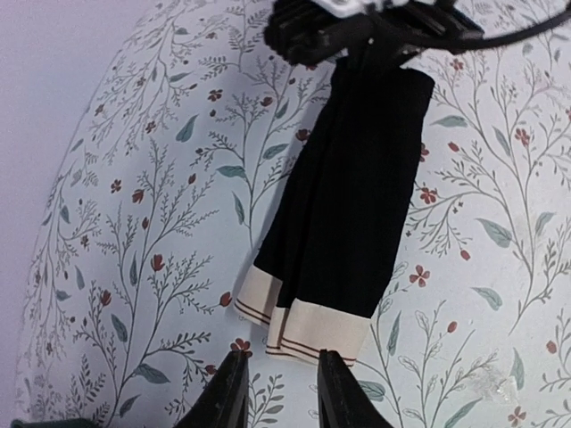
Q: What is the distance that the fingertips are from the black fabric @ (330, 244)? Measure in inches. Round it. Digits only.
A: 4
